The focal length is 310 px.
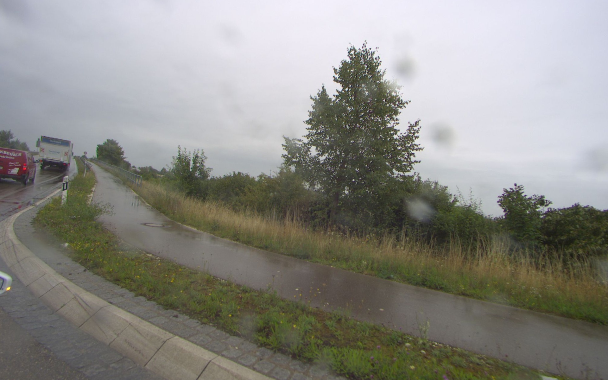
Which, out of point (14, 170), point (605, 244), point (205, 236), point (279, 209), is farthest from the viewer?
point (14, 170)

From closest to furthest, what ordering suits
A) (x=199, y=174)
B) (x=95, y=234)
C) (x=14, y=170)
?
(x=95, y=234)
(x=14, y=170)
(x=199, y=174)

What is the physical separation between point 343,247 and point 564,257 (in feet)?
21.5

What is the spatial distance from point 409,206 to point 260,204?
7.36 m

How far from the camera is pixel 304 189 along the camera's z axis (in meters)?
13.6

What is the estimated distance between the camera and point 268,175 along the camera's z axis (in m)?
16.9

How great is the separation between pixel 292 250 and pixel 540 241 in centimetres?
771

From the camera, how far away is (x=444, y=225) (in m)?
11.4

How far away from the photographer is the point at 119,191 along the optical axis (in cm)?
2155

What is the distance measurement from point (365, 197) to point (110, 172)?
175 ft

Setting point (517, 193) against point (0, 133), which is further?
point (0, 133)

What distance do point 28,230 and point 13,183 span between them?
49.7ft

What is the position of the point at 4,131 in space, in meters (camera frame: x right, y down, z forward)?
(-67.85, -14.60, 70.44)

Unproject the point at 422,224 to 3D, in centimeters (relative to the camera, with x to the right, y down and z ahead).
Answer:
(469, 103, 1256)

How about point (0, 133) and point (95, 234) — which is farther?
point (0, 133)

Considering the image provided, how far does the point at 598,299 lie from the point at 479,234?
499cm

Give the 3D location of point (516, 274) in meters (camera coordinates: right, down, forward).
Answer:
(4.70, 1.62, 6.95)

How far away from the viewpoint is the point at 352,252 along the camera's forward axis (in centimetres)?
680

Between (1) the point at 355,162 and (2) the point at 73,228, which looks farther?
(1) the point at 355,162

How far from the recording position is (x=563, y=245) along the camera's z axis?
1046 centimetres

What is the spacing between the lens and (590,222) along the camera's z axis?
9.73 metres

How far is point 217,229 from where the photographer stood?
919 cm

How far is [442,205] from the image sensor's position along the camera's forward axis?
12.7 meters
